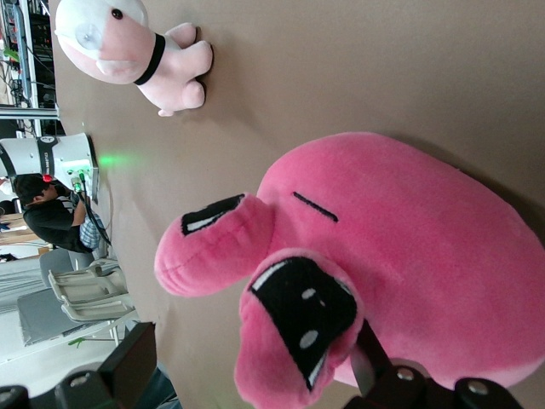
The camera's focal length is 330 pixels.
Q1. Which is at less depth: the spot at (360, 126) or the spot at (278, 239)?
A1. The spot at (278, 239) is closer to the camera.

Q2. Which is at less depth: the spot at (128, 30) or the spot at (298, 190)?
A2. The spot at (298, 190) is closer to the camera.

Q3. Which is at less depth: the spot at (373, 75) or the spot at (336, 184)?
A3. The spot at (336, 184) is closer to the camera.

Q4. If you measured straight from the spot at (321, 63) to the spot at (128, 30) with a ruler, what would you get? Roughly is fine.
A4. My estimate is 231 millimetres.

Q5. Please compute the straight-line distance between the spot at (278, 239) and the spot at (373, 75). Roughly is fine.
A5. Around 180 millimetres.

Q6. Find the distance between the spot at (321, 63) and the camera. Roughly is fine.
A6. Roughly 307 millimetres from the viewpoint.

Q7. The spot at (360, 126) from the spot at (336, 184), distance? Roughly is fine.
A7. Somewhere around 137 millimetres.

